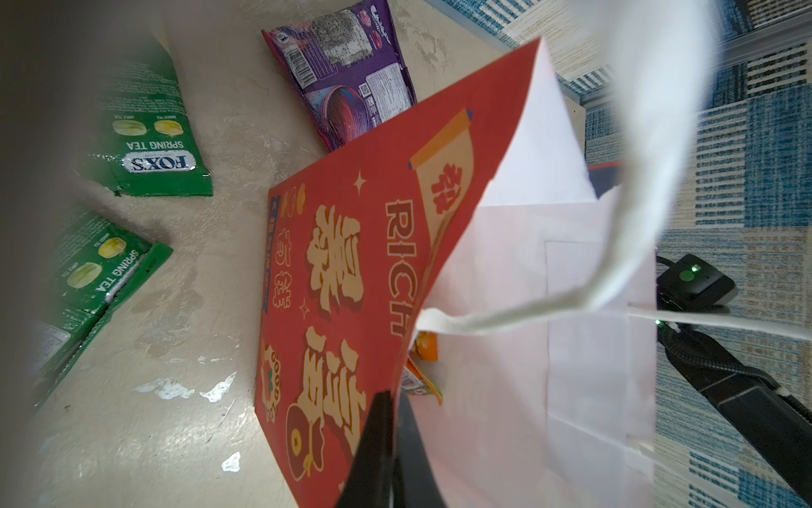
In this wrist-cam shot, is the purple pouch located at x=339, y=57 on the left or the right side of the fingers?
left
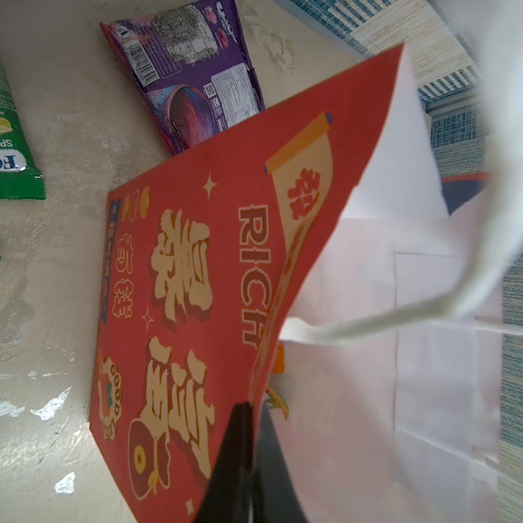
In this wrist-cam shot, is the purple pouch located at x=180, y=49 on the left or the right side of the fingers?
left
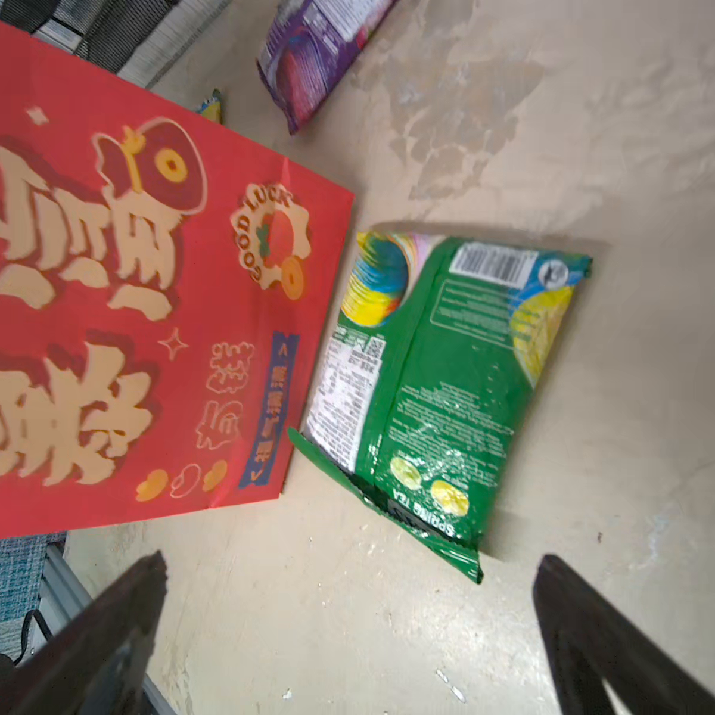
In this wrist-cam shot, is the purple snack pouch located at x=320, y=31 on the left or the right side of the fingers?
left
